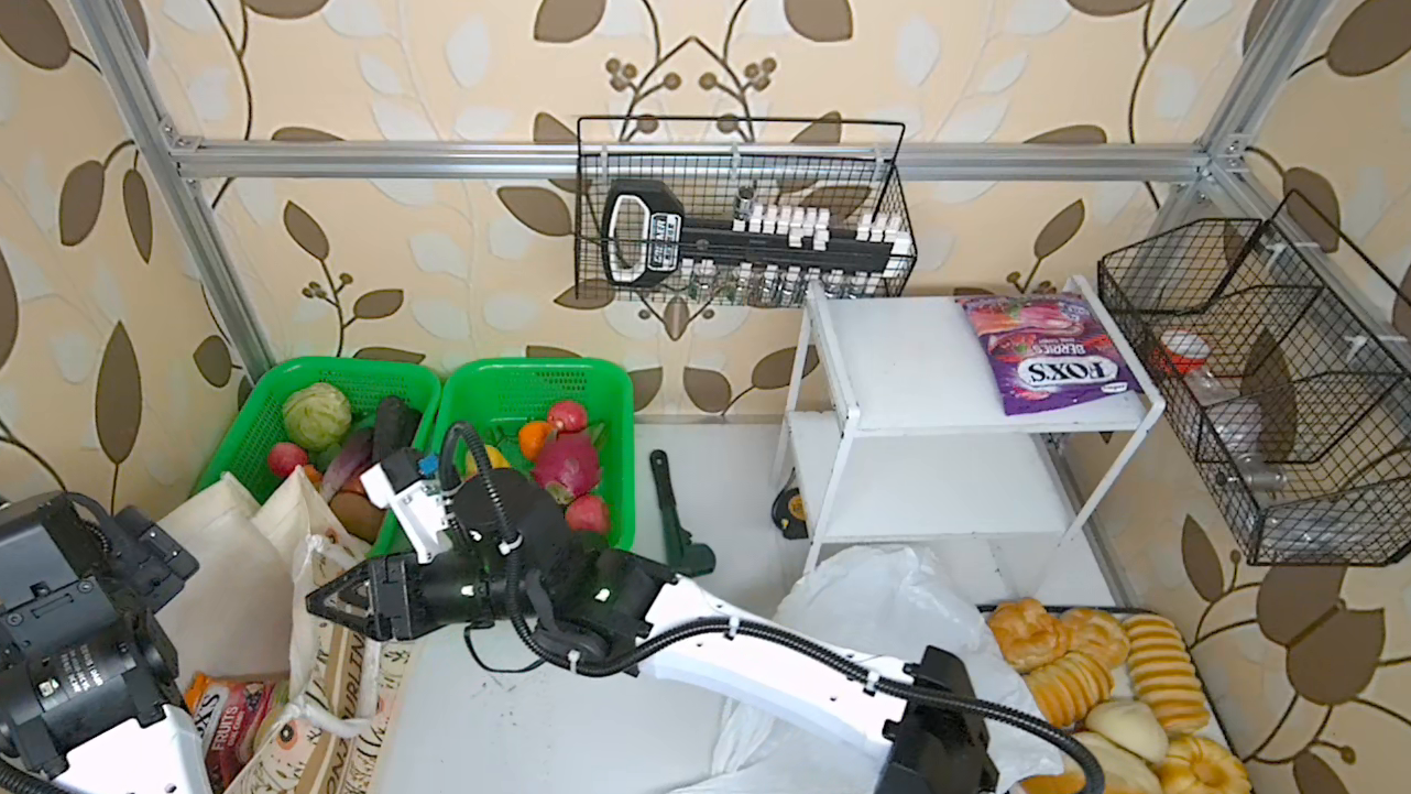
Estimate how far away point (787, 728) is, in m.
0.531
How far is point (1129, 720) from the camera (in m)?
0.860
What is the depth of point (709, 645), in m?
0.544
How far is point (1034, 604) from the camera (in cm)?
98.2
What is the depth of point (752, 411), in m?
1.226
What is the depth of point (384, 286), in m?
1.088
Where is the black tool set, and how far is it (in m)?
(647, 235), 0.849 m
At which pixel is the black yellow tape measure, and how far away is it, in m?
(786, 519), 1.073 m
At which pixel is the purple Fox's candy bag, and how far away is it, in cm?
(1048, 351), 78.8 cm
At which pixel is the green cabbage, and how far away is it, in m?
(317, 415), 1.119 m
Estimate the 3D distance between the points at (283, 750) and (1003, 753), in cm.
69.3
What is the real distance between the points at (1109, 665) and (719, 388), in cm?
62.0
